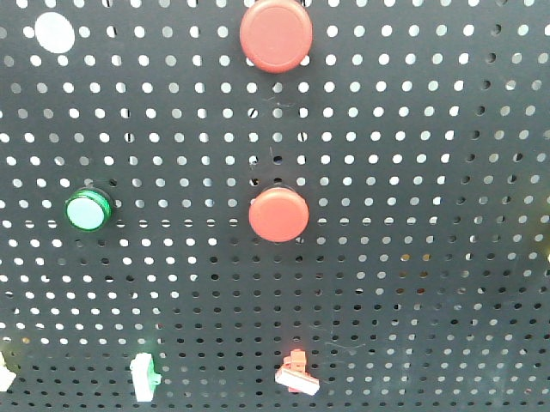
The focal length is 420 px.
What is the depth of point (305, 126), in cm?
27.0
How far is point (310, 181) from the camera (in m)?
0.286
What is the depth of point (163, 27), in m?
0.244
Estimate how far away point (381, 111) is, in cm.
26.7
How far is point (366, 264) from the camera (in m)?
0.317
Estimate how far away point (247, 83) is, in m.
0.257
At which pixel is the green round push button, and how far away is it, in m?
(87, 209), 0.280 m
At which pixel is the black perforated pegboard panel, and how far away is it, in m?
(188, 223), 0.299 m
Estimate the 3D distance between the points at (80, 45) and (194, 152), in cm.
9.0
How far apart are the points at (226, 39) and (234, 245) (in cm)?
14.0
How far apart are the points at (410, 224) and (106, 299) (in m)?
0.238
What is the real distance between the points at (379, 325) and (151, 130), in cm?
23.4
